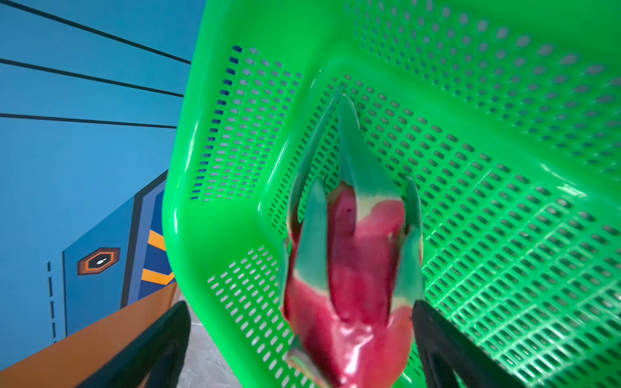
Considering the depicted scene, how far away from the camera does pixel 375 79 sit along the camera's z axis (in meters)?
0.176

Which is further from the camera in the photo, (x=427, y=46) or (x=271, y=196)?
(x=271, y=196)

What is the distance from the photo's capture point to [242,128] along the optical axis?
0.189 meters

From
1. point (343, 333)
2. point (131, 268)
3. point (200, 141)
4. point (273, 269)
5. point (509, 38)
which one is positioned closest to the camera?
point (509, 38)

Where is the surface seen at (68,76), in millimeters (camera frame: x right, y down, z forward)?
(-189, -84, 175)

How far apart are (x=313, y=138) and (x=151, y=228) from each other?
28.2 centimetres

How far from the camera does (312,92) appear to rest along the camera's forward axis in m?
0.205

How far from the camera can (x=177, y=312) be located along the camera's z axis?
0.086 metres

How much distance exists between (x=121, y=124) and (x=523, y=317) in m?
0.372

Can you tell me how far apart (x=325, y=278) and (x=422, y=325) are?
4.5 cm

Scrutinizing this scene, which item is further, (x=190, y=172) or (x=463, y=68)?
(x=190, y=172)

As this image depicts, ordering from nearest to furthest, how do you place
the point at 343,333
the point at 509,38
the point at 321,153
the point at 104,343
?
1. the point at 509,38
2. the point at 343,333
3. the point at 321,153
4. the point at 104,343

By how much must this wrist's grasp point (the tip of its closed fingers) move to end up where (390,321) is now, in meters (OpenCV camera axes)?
(0.045, 0.014, 0.016)

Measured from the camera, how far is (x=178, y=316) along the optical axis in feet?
0.282

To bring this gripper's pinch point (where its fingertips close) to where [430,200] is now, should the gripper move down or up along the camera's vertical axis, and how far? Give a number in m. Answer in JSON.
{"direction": "up", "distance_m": 0.041}

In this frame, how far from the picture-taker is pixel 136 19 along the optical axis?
18.5 cm

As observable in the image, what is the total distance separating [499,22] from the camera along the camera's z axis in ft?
0.259

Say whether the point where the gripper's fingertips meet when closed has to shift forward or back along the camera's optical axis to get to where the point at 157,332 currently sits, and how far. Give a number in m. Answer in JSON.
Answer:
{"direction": "back", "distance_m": 0.019}

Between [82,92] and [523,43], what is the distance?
0.959 feet

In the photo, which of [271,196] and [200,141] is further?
[271,196]

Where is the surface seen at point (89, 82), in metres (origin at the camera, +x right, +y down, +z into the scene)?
(-0.183, -0.084, 0.186)

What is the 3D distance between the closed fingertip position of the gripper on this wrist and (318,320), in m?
0.023

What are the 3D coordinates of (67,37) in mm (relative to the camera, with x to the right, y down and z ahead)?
(-177, -105, 162)

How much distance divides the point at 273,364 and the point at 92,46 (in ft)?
0.926

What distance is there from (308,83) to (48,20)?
19.1 centimetres

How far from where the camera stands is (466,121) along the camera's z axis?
0.148 m

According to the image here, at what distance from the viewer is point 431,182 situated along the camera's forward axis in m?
0.165
